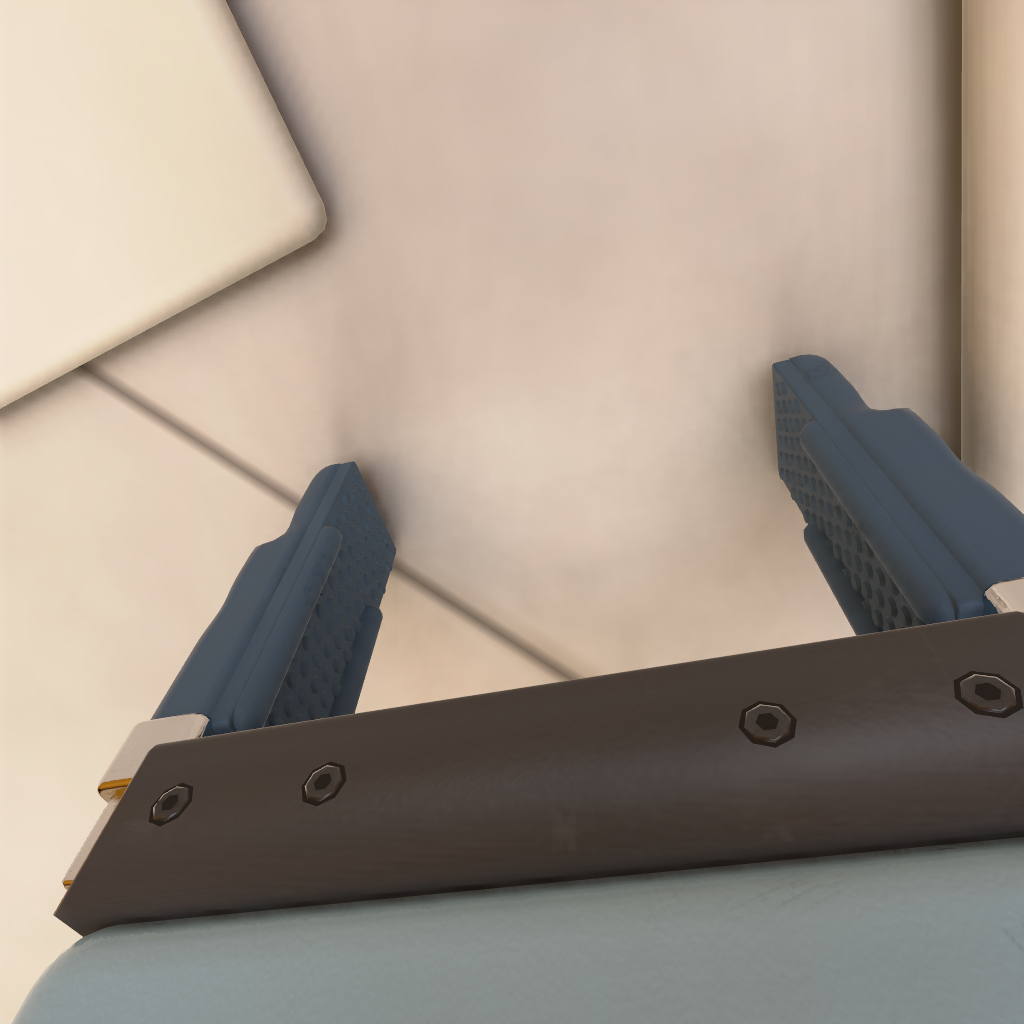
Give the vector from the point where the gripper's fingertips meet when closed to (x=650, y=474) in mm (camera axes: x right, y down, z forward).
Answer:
(21, 2, 3)

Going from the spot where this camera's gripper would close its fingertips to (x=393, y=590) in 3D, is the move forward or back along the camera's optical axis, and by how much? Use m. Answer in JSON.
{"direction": "forward", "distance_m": 0.021}

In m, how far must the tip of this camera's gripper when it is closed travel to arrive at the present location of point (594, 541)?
0.02

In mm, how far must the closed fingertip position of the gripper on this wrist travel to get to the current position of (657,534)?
29

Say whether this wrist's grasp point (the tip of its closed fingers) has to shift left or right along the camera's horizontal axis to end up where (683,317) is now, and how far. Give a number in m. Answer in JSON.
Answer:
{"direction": "right", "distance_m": 0.025}

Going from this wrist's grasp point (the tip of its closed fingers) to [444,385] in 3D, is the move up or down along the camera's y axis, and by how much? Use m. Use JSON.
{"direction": "up", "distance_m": 0.019}

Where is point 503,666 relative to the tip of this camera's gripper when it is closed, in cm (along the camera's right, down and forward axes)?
(-1.5, 5.3, 2.5)

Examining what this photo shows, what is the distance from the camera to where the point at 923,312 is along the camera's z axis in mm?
137

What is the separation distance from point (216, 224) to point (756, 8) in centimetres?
11.4

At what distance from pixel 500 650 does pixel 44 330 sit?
0.435ft

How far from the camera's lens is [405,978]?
0.158ft

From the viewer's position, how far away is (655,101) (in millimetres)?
130

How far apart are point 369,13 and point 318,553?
10.8cm

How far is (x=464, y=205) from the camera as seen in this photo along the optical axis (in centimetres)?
14.0

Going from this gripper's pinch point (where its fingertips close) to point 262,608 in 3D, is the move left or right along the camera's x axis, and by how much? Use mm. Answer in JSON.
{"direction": "left", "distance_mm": 55}

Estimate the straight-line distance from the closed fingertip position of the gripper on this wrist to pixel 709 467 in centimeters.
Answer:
3.4

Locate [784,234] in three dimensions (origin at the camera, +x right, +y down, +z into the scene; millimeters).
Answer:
(56, -57, 135)

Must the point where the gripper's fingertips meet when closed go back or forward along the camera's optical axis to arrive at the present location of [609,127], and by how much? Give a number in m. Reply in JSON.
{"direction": "back", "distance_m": 0.020}

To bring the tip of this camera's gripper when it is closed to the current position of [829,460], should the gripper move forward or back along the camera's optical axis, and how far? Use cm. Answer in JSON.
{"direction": "back", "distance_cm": 4.8}

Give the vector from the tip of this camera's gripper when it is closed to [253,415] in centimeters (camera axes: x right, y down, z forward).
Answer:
(-7.6, -1.3, 0.9)
